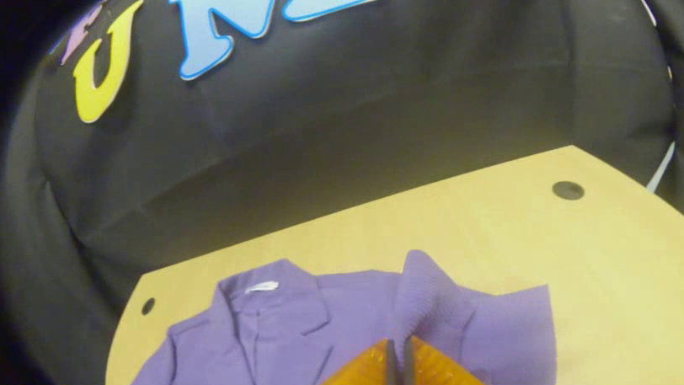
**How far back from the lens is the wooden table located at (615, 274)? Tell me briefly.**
It's about 169 mm away.

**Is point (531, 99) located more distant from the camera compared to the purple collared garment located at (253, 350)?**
yes

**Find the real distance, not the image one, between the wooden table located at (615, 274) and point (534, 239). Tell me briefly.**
123 mm

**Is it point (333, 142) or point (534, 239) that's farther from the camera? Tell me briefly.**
I think point (333, 142).

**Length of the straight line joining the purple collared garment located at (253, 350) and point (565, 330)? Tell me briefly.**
341 mm or so.

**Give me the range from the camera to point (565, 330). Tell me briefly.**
The camera is 156 mm from point (565, 330).

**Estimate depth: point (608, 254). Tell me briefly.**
The camera is 194 mm from point (608, 254).

